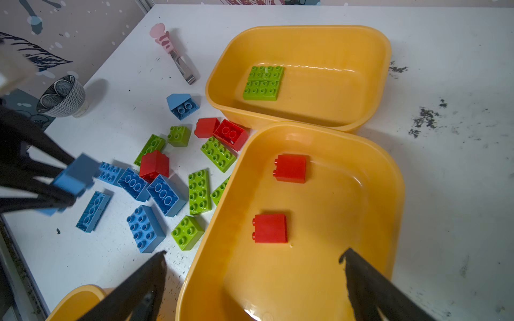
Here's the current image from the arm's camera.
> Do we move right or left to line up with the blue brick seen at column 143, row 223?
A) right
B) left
B)
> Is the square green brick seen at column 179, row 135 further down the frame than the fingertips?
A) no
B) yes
A)
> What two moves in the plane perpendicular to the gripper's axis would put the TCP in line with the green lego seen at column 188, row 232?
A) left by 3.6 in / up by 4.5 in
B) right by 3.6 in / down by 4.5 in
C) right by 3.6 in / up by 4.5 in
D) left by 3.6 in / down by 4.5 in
D)
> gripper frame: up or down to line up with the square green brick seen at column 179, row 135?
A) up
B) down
B)
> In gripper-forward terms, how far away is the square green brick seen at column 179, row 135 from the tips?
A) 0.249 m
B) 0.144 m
A)
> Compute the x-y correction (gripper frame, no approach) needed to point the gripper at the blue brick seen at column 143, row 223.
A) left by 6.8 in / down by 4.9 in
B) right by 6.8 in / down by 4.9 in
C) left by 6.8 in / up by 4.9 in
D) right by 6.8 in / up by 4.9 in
A)
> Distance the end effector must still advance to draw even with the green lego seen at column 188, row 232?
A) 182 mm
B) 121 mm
B)
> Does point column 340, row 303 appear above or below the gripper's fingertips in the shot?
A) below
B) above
A)
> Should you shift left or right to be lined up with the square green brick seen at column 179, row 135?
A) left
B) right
A)
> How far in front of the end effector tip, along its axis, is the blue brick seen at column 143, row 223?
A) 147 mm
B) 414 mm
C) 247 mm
A)
